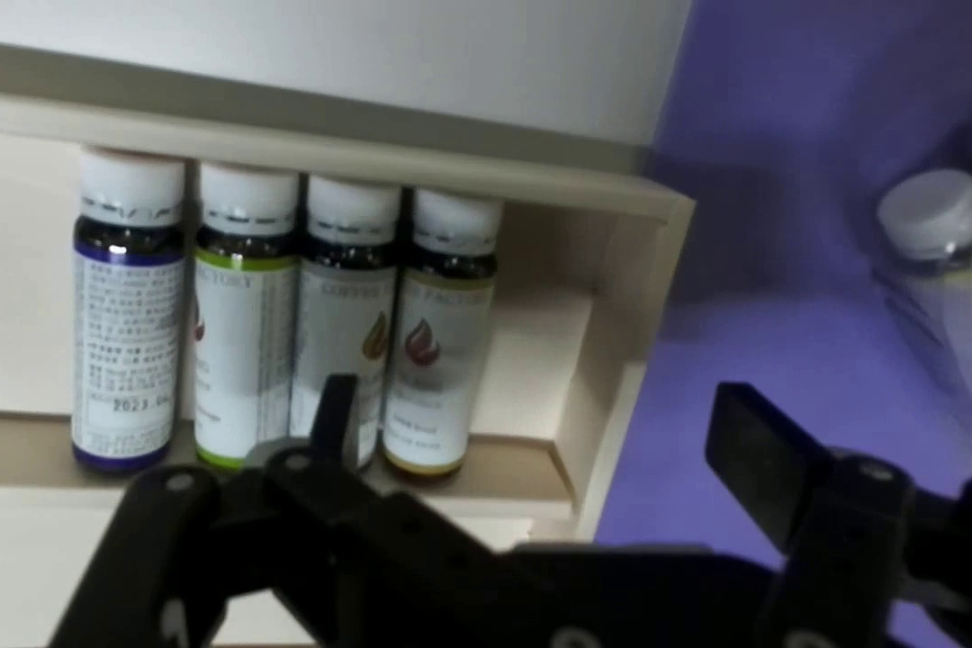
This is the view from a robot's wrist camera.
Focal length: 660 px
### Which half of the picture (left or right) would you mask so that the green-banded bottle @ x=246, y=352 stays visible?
right

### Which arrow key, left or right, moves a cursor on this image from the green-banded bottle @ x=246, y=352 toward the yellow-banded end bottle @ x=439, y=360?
right

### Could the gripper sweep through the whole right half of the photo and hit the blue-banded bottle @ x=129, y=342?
no

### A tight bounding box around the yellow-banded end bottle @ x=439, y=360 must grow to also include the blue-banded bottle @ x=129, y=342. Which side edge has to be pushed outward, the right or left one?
left

